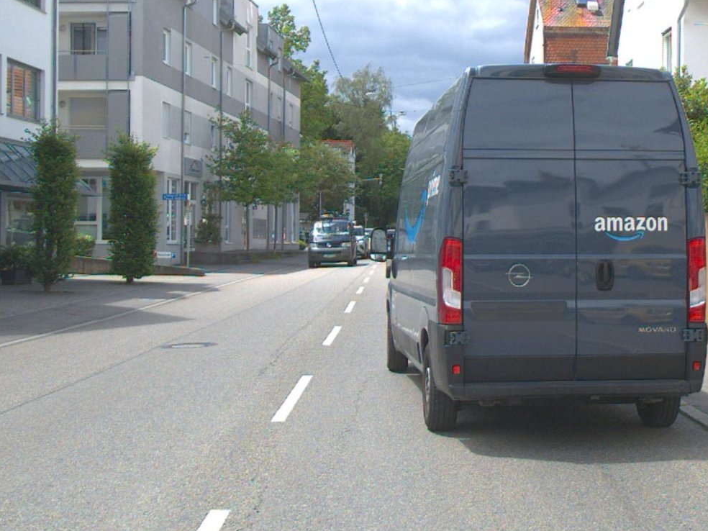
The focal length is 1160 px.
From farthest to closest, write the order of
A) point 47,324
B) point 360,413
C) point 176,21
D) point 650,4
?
point 176,21, point 650,4, point 47,324, point 360,413

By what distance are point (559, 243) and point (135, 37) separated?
129 ft

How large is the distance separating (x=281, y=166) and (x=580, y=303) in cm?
4523

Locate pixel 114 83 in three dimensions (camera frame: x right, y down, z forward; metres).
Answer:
(-9.22, -6.71, 45.53)

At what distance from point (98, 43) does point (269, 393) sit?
3826cm

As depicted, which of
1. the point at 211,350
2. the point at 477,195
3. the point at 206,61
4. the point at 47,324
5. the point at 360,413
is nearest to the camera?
the point at 477,195

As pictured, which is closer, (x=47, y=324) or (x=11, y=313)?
(x=47, y=324)

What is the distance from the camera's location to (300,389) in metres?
11.5

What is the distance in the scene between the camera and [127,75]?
45.4m

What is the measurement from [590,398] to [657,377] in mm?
946

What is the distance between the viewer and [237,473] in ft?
25.1

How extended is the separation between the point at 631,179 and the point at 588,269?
0.69 m

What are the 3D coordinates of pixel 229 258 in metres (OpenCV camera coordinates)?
(-5.32, -0.28, 50.60)

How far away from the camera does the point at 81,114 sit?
47079 millimetres

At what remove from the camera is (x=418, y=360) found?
35.6ft

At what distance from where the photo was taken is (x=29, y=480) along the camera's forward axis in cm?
761

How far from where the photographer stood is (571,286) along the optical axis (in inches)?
320

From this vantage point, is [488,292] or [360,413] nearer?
[488,292]

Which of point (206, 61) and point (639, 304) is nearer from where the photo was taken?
point (639, 304)

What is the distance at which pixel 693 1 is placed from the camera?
2910 cm

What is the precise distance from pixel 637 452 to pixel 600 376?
1.98ft

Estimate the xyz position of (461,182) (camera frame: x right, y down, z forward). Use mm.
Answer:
(750, -552, 8062)

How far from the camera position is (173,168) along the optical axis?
49226 millimetres
